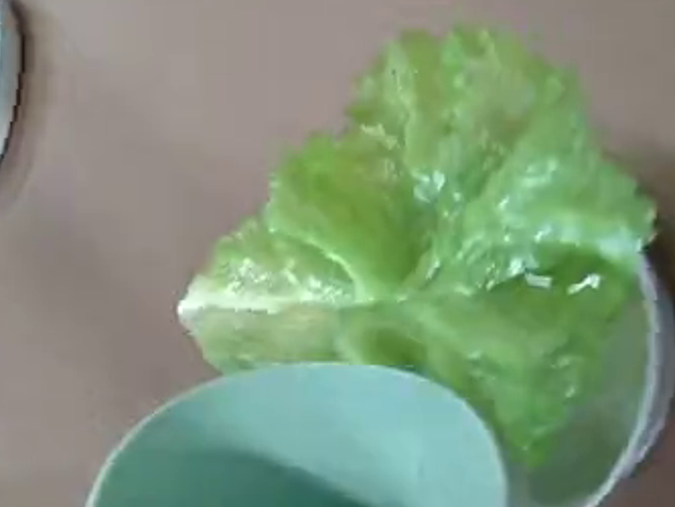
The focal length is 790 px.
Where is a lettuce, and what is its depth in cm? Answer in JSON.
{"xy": [453, 240], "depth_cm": 23.0}
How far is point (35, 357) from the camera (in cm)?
51.8
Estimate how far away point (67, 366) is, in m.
0.487
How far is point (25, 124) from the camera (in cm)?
55.7
